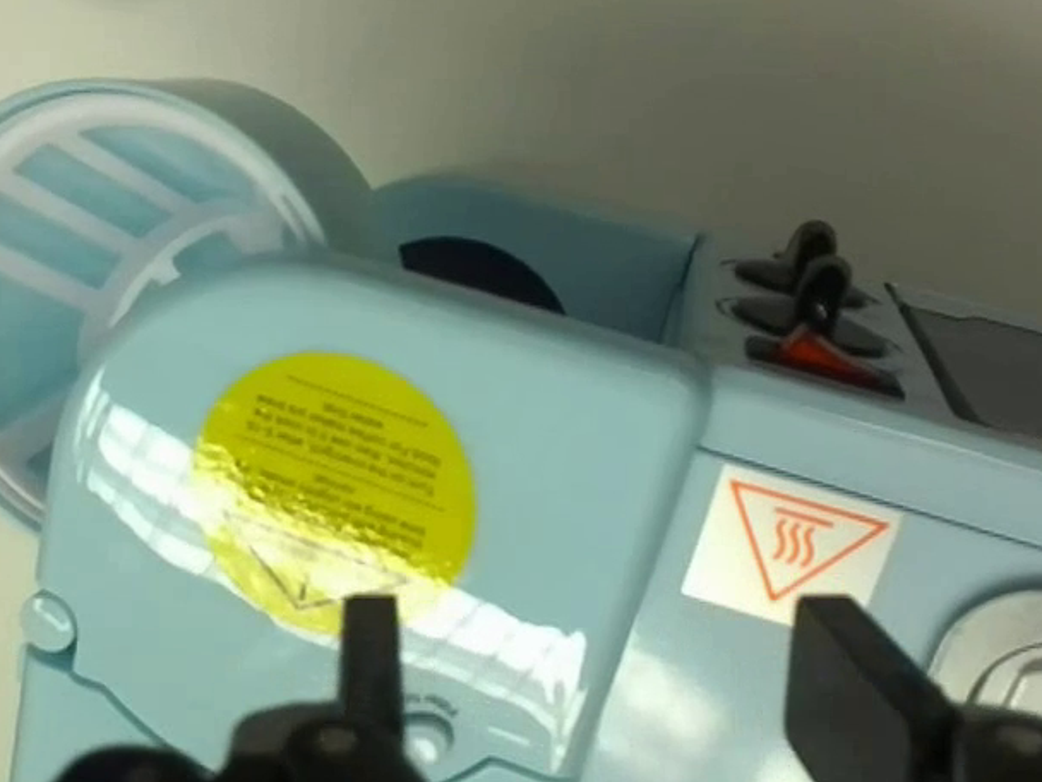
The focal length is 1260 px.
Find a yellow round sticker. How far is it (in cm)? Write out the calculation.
Pixel: (331, 475)
Edge pixels: (203, 517), (469, 465)
Size in pixels = √((469 - 203)² + (517 - 465)²) = 271 px
Real size ≈ 6.3 cm
Distance = focal length × real size / size in pixels = 1260 × 6.3 / 271 = 29.3 cm
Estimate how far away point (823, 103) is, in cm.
41.5
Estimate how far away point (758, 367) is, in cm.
25.5
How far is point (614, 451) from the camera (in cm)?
25.6
